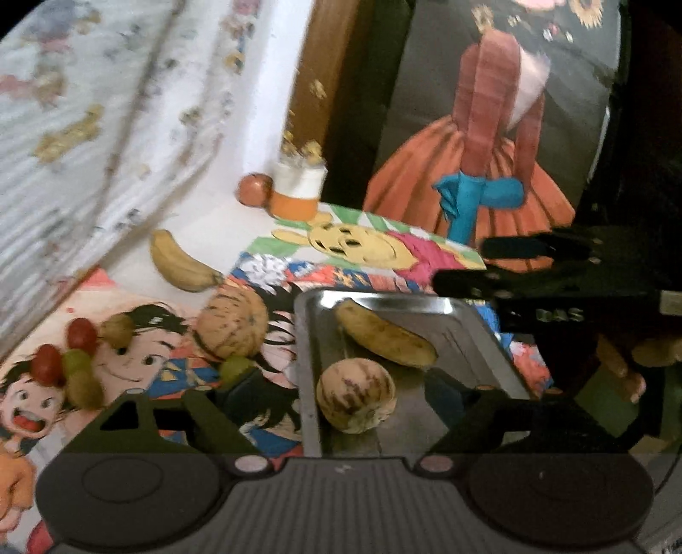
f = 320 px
Would a person facing the camera see the spotted banana to the right of the red fruit at column 255, row 191? Answer: no
Reading the image line by line, starting at the top like a page of text, which of the spotted banana or the orange-banded jar comes later? Answer: the spotted banana
Sweeping your gaze from the left side of the picture, which of the red fruit at column 255, row 191 or the spotted banana would you notice earlier? Answer: the red fruit
If the striped melon were moved to exactly where the red fruit at column 255, row 191 is, would it look smaller in the photo? Answer: yes
If the true camera distance of the striped melon were mistakenly recorded as the distance of the orange-banded jar, would the recorded value for the orange-banded jar be too low or too high? Answer: too low
